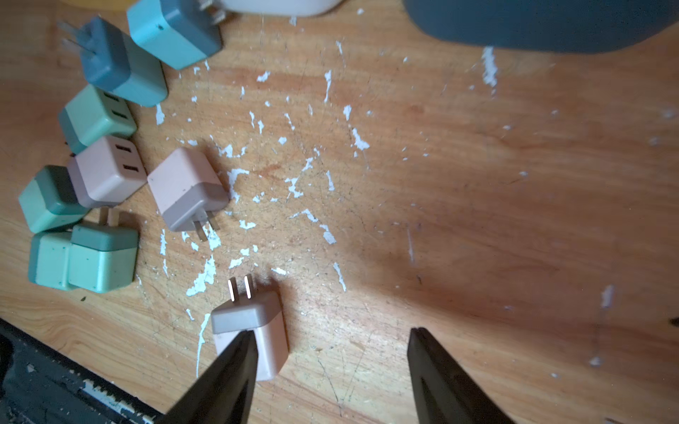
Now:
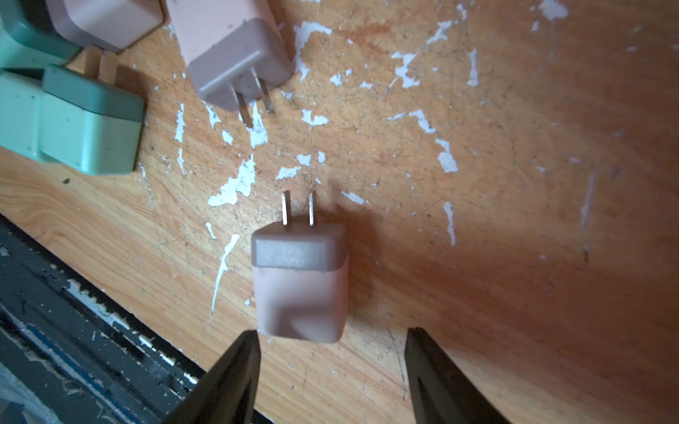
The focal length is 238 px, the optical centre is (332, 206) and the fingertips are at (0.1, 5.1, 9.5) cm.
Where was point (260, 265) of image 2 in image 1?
[217, 333]
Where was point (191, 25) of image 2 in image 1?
[162, 192]
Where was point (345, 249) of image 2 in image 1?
[276, 308]
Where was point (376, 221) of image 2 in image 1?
[296, 284]
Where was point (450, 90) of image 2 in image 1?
[321, 195]
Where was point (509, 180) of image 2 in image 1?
[365, 242]
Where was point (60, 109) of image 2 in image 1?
[82, 253]
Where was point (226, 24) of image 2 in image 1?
[181, 189]
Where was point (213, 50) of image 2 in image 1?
[176, 204]
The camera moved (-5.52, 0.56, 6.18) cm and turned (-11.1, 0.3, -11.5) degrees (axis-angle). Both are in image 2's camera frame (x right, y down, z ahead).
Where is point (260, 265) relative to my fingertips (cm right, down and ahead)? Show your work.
Match in image 1: (217, 333)
Lens distortion: small
Corrected for the turn = (217, 333) rotated by (11.1, -0.3, 11.5) degrees = (206, 256)
Disparity in x = 206 - 260 = -54 px
Pixels from centre = 206 - 332 = -126 px
Depth = (focal length * move right - pixels from centre * move ahead) / disparity = (238 * (-5.52) - (-126) * 6.18) / (-54) = (-1313.76 - (-778.68)) / (-54) = -535.08 / (-54) = 9.9 cm
Right of the camera = (x - centre x) * depth / focal length = (260 - 332) * 9.9 / 238 = -3.0 cm
Down from the camera = (y - centre y) * depth / focal length = (265 - 206) * 9.9 / 238 = 2.5 cm
From the fingertips = (right, down, depth) - fingertips = (-3.0, 2.5, 9.9) - (0.1, 5.1, 9.5) = (-3.1, -2.6, 0.4) cm
If I closed now, would that point be between the fingertips? no
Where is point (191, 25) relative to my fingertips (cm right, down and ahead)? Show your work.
Match in image 1: (162, 192)
Lens distortion: small, but non-square pixels can throw off triangulation
Depth by eye ≈ 10.1 cm
Right of the camera ≈ -6.0 cm
Down from the camera ≈ -7.2 cm
From the fingertips = (right, down, depth) - fingertips = (-6.0, -7.2, 10.1) - (0.1, 5.1, 9.5) = (-6.1, -12.3, 0.6) cm
If I closed now, would that point be between the fingertips? no
